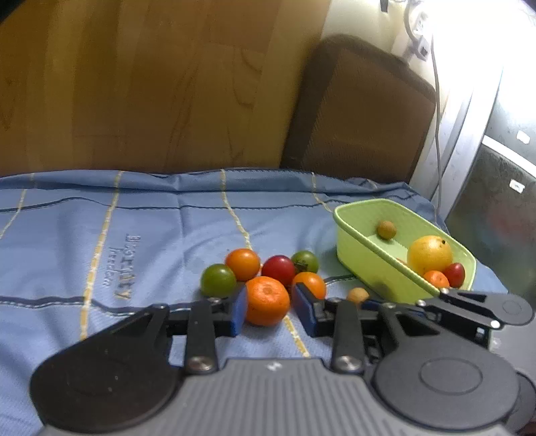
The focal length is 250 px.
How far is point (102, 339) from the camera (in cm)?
5.9
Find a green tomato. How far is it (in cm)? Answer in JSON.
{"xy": [218, 280], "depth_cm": 17.9}
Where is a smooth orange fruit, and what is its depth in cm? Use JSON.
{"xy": [268, 300], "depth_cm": 16.7}
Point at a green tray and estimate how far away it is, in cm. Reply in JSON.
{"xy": [369, 256], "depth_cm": 22.6}
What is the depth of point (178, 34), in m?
0.227
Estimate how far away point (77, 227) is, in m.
0.196
